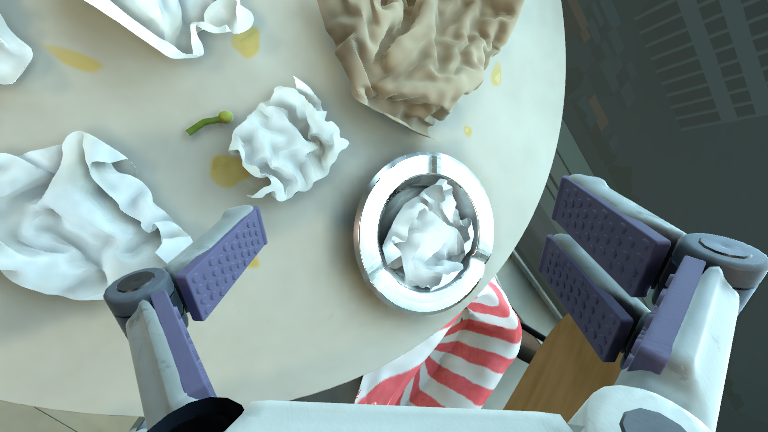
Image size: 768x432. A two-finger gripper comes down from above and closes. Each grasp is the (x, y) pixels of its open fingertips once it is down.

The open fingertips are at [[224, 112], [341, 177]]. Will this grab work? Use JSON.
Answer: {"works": true}

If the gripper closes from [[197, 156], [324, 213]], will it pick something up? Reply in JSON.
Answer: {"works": false, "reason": "slips"}

